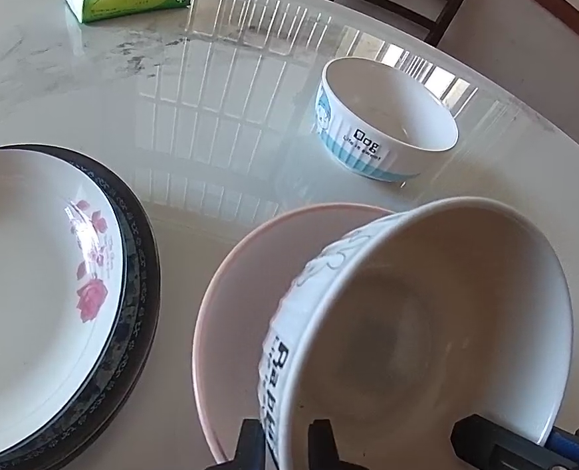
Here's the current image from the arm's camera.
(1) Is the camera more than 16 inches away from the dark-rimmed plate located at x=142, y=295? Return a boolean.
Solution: False
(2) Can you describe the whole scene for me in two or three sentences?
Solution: Several dishes are set out on a glossy, pale marble-look surface that reflects light. A white bowl is tipped on its side above a pink plate, close to a black gripper, while a smaller white and blue bowl sits behind it. On the left, a white plate with pink flowers rests on a dark plate, and part of a green item shows at the top edge.
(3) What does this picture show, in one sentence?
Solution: It shows bowls and plates on a shiny pale tabletop, with a white bowl tilted over a pink plate near a black gripper.
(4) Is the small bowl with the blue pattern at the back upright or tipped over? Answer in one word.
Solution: Upright
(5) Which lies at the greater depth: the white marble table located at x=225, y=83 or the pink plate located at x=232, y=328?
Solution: The white marble table.
